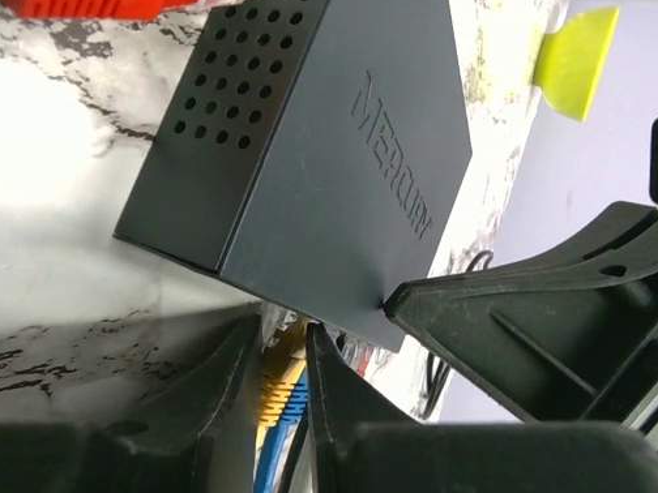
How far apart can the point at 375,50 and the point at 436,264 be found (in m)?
0.28

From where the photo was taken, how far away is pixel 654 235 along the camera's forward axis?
0.20 meters

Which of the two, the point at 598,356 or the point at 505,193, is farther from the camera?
the point at 505,193

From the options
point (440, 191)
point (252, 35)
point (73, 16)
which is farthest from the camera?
point (440, 191)

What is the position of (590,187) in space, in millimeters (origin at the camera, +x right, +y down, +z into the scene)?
(340, -77, 678)

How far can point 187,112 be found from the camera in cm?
9.6

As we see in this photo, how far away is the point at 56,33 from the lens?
0.245 ft

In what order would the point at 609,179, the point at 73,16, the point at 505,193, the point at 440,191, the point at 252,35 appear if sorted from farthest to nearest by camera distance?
the point at 609,179
the point at 505,193
the point at 440,191
the point at 252,35
the point at 73,16

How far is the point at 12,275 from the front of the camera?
0.08 metres

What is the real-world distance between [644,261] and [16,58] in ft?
0.64

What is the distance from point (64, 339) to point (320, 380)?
0.156 feet

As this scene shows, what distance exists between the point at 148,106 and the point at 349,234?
0.194ft

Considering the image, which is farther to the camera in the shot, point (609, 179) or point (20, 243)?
point (609, 179)

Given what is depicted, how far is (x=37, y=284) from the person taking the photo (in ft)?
0.27

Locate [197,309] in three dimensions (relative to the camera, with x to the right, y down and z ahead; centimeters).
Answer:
(-3.3, 1.6, 12.5)

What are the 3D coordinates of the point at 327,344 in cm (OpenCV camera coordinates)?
(-0.1, 2.3, 11.6)

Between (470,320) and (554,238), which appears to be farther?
(554,238)

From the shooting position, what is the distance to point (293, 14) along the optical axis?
93 mm

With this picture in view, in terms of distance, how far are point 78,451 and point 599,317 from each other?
0.644 ft

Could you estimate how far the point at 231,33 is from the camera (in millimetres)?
97

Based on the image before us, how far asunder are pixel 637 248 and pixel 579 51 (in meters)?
0.39

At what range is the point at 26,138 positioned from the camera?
2.94 inches

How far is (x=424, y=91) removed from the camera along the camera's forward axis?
15.3 centimetres
